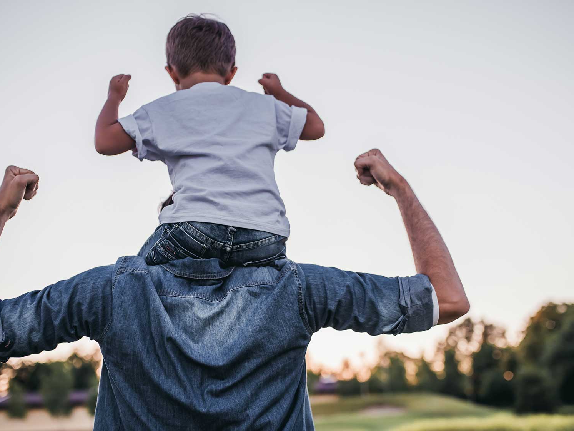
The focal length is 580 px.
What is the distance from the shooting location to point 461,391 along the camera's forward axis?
189ft

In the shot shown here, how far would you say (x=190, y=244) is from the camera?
181 centimetres

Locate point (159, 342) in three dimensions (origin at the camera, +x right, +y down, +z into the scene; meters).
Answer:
(-0.37, 0.37, 1.67)

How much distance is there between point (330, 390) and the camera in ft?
212

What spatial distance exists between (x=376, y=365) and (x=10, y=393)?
37402mm

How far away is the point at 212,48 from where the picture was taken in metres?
2.18

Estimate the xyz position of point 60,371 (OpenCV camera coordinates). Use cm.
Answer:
(-1720, 1185, 4368)

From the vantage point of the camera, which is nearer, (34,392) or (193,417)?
(193,417)

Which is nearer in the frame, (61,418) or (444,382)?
(61,418)

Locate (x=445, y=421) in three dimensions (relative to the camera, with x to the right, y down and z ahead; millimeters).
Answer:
(12517, 16212, 46202)

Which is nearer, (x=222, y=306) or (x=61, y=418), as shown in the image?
(x=222, y=306)

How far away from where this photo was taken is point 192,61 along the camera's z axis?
2183 millimetres

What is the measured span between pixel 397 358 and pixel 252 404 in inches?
2580

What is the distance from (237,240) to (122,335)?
0.45 m

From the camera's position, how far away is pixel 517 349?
56.0 meters

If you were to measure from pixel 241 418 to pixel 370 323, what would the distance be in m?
0.48

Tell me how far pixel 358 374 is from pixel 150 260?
214ft

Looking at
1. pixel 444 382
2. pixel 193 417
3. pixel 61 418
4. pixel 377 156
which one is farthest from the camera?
pixel 444 382

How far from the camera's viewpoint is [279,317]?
5.73ft

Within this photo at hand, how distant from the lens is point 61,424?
4504cm

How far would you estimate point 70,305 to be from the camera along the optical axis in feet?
5.51

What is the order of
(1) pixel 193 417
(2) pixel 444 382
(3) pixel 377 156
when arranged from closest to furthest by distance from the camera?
(1) pixel 193 417 → (3) pixel 377 156 → (2) pixel 444 382

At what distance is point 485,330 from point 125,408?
6453 cm
